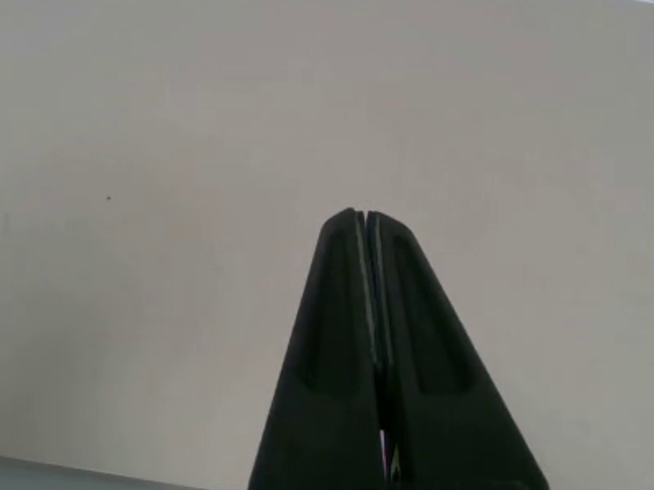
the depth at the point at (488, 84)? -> Roughly 48.6 cm
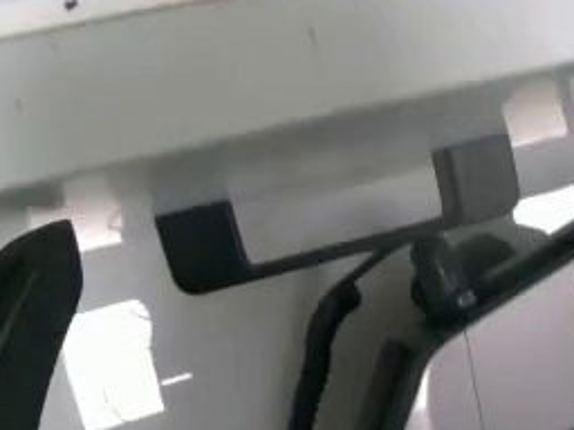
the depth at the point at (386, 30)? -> Roughly 9.8 cm
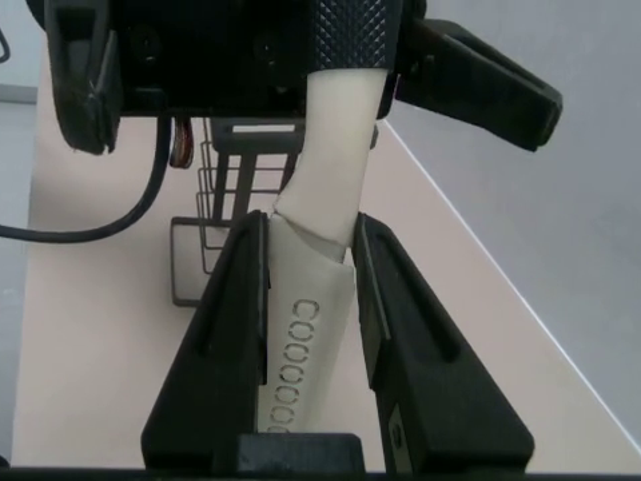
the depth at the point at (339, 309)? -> Roughly 12.3 cm
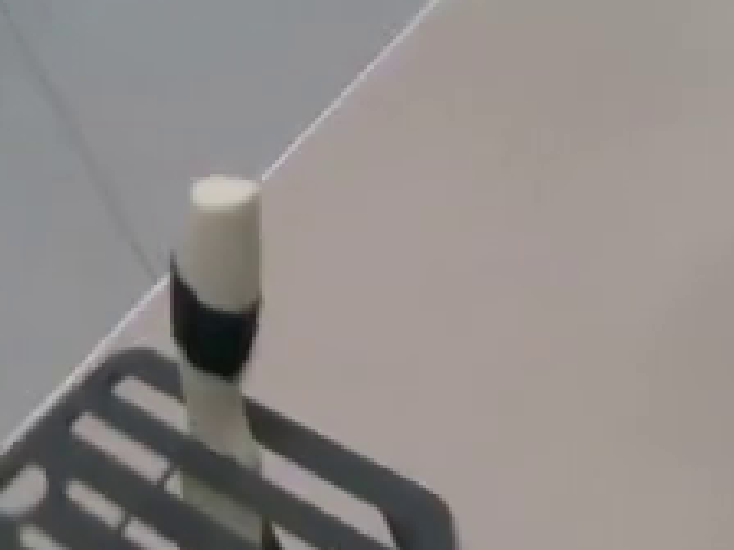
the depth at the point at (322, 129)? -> Roughly 90.8 cm
